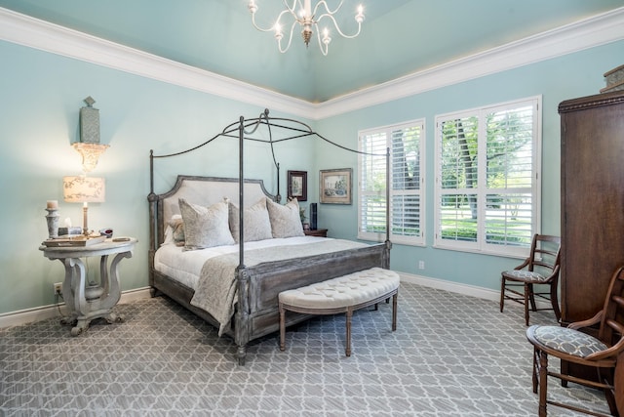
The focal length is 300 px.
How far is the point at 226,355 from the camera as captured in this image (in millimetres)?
2529

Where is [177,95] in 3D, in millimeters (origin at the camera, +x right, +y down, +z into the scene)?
(-1864, -1572, 4219)

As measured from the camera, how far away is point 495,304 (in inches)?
146

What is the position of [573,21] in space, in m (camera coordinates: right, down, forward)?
(2.75, -1.96, 3.19)

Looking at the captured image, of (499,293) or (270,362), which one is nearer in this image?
(270,362)

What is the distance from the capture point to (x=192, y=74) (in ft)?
14.1

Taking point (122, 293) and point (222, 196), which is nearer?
point (122, 293)

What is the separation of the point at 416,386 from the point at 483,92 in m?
3.56

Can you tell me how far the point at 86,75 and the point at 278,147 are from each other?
9.38 ft

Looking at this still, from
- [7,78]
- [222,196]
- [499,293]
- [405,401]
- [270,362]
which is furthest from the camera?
[222,196]

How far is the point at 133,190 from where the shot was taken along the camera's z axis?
388 centimetres

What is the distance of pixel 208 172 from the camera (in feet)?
15.1

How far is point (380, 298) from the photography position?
9.24ft

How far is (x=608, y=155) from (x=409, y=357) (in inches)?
78.4

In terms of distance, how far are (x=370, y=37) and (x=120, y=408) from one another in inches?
190

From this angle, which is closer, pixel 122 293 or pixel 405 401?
pixel 405 401

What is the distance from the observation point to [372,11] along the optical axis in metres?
3.90

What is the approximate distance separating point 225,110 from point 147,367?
364 cm

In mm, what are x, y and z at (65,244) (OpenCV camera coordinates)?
(-2282, 334, 2812)

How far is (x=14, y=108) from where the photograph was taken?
308 cm

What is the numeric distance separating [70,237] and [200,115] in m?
2.34

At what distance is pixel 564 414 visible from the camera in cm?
183

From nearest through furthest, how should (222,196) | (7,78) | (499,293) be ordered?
1. (7,78)
2. (499,293)
3. (222,196)
